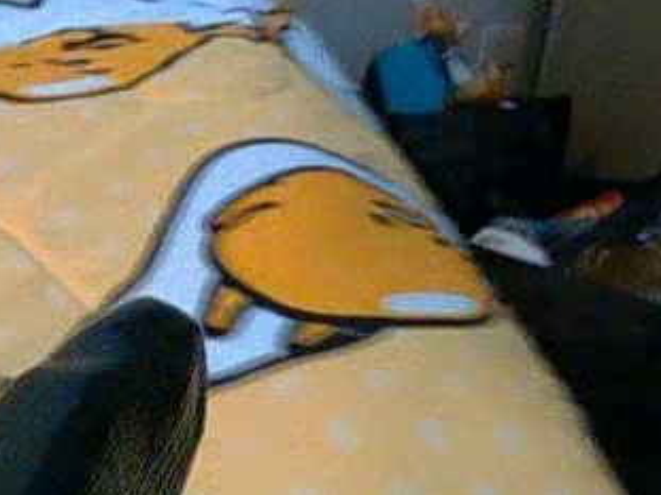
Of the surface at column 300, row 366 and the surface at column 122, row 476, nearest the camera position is the surface at column 122, row 476.
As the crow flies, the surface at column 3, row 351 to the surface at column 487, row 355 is 16.1 cm.
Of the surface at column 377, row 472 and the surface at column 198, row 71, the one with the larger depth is the surface at column 198, row 71.
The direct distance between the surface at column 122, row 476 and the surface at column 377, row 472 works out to 18.1 cm.
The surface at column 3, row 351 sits 28.3 cm from the camera.
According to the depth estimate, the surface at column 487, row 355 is 31.1 cm from the camera.
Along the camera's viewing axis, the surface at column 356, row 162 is 42.1 cm out.
